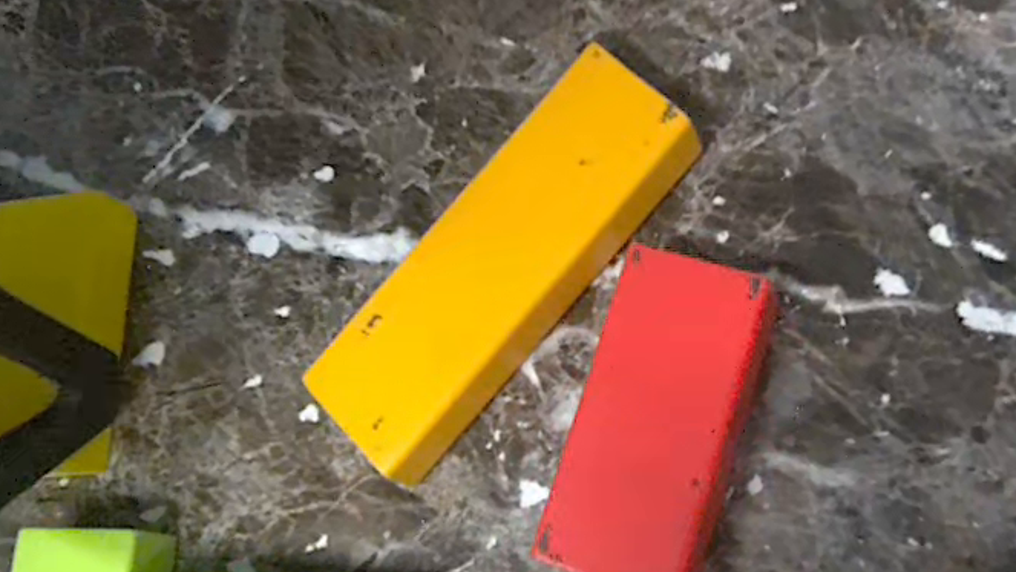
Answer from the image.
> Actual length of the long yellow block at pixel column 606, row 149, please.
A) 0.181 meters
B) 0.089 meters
B)
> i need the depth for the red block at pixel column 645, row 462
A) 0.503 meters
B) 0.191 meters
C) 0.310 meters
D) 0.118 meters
B)
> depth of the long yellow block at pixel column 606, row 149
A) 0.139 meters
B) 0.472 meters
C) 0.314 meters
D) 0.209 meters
D)
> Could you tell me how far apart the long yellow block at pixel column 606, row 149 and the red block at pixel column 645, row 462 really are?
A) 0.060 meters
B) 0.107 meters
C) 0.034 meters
A)
